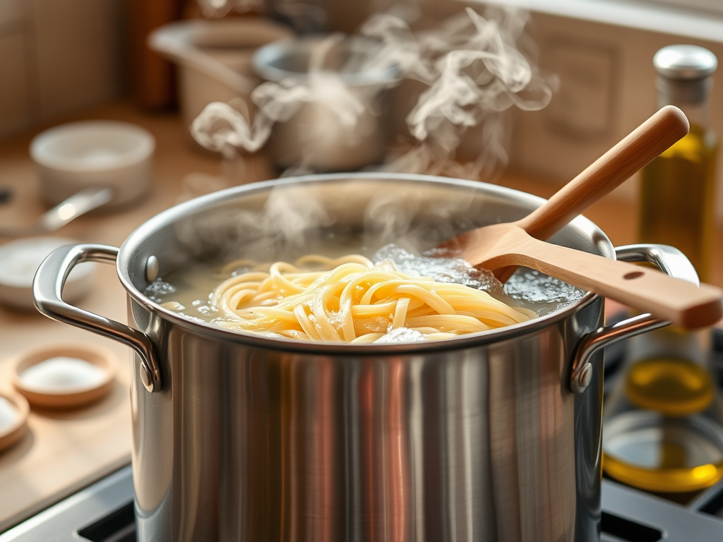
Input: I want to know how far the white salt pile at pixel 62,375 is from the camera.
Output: 1.023 m
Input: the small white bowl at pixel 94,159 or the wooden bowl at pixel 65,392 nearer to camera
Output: The wooden bowl
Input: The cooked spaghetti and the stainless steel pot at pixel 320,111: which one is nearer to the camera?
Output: The cooked spaghetti
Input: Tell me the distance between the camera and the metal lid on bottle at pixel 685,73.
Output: 0.929 m
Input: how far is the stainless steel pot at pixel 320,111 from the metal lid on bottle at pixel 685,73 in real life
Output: 0.422 m
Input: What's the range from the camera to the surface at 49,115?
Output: 1.512 m
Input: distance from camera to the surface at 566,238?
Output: 0.832 m
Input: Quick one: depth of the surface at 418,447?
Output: 0.704 m
